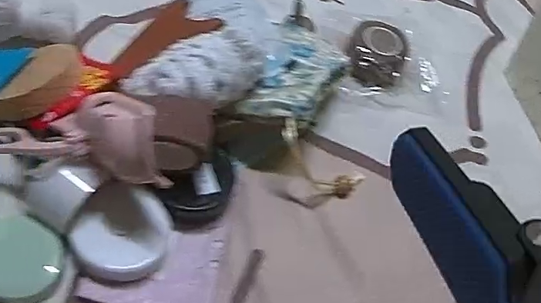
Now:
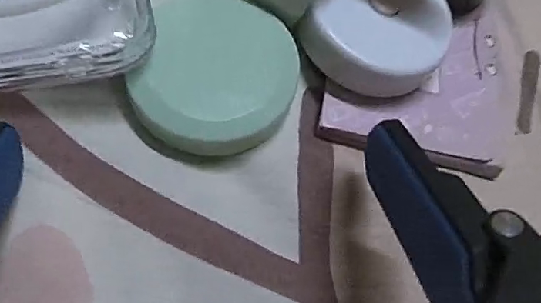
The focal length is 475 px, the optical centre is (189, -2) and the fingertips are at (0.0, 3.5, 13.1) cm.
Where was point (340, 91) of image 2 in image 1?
[91, 276]
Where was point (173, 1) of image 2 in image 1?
[0, 220]
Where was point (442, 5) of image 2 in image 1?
[165, 227]
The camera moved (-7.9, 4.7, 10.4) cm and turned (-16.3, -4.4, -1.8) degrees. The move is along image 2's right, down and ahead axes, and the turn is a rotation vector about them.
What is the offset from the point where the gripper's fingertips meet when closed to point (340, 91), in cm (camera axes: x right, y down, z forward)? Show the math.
Same point in image 1: (91, 276)
Lens distortion: too large to triangulate
Estimated depth ≈ 13.3 cm
Right of the camera ≈ 4.4 cm
Down from the camera ≈ 2.7 cm
From the fingertips = (right, down, depth) - fingertips = (4.4, 2.7, 13.3) - (0.0, 3.5, 13.1) = (4.4, -0.8, 0.2) cm
Between the fingers? maybe
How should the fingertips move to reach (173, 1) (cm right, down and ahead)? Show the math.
Same point in image 1: (0, 220)
Lens distortion: too large to triangulate
Estimated depth ≈ 14.0 cm
Right of the camera = (x - centre x) × depth / focal length = (173 - 189) × 14.0 / 475 = -0.5 cm
Down from the camera = (y - centre y) × depth / focal length = (1 - (-2)) × 14.0 / 475 = 0.1 cm
From the fingertips = (right, down, depth) - fingertips = (-0.5, 0.1, 14.0) - (0.0, 3.5, 13.1) = (-0.5, -3.4, 0.9) cm
Between the fingers? no
